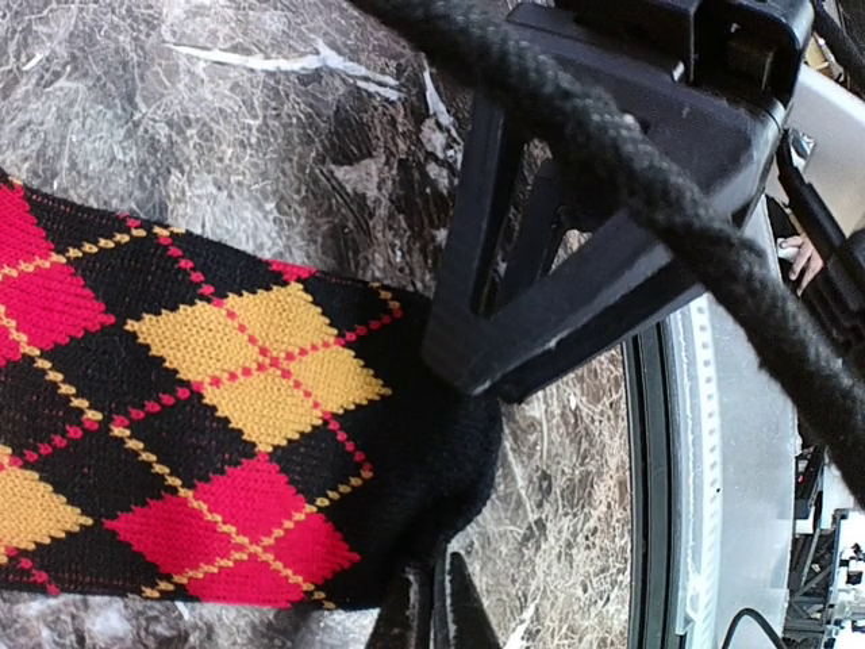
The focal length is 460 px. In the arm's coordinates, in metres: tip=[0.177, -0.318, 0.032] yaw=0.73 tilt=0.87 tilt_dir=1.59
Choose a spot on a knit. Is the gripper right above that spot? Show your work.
Knit: at (230, 429)
Where the gripper would land: (397, 558)
Gap right in the picture ≈ -0.040 m
Gap up in the picture ≈ 0.032 m
Picture right, in the arm's axes = (cos(yaw), sin(yaw)) = (cos(0.73), sin(0.73)) = (0.745, 0.667)
Picture up, in the arm's axes = (-sin(yaw), cos(yaw)) = (-0.667, 0.745)
Move = gap right × picture right + gap up × picture up = -0.040 × (0.745, 0.667) + 0.032 × (-0.667, 0.745) = (-0.051, -0.003) m
New position = tip + move = (0.177, -0.318) + (-0.051, -0.003) = (0.126, -0.321) m
Distance to move = √((-0.051)² + (-0.003)²) = 0.051 m
Lined up (within 0.02 m)? 0.051 ≥ 0.02, so no
